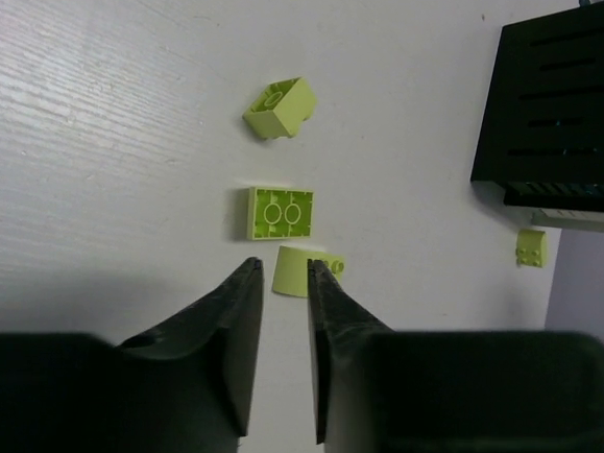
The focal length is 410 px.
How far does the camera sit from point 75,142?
19.5 cm

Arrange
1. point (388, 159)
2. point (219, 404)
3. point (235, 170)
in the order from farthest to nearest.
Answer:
point (388, 159), point (235, 170), point (219, 404)

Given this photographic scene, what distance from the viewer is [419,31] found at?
365 millimetres

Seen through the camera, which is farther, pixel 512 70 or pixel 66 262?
pixel 512 70

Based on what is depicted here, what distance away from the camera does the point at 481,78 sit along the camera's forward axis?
1.478 ft

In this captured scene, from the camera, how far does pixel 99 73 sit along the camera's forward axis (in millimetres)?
198

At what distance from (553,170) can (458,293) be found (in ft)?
0.536

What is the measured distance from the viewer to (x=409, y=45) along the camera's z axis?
0.358 m

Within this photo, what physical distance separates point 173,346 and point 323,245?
24.6cm

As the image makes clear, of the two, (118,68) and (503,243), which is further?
(503,243)

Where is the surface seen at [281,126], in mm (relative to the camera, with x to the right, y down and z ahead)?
(-12, -58, 240)

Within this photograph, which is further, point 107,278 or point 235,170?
point 235,170

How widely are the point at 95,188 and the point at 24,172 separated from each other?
3.1cm

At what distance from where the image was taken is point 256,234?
9.86 inches

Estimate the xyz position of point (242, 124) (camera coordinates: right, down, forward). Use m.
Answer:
(-0.037, -0.064, 0.255)

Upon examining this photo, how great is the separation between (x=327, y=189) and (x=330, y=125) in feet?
0.156

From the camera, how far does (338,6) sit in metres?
0.297

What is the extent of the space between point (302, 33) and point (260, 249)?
5.91 inches

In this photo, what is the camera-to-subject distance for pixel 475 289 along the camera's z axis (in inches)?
19.54

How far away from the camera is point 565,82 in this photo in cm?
40.6

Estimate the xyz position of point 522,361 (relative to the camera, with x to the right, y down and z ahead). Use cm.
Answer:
(1.8, 1.1, 3.3)

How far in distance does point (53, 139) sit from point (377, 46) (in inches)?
9.83

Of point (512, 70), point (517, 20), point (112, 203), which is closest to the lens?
point (112, 203)
